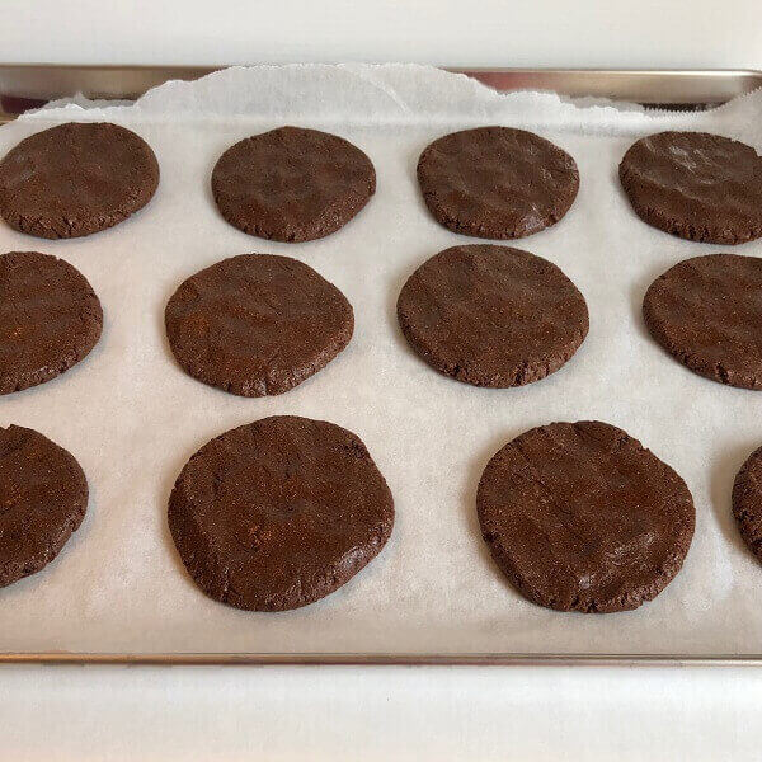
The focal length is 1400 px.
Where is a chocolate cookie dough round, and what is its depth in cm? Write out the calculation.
Position in the image: (278, 512)
Endpoints: (174, 540), (387, 487)
Size in the image = √((387 - 174)² + (540 - 487)²) = 219 px
Real size ≈ 7.8 cm
Depth = focal length × real size / size in the image = 1400 × 7.8 / 219 = 49.9 cm
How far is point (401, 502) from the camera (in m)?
0.51
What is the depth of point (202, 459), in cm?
51.2
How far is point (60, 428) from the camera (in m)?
0.53
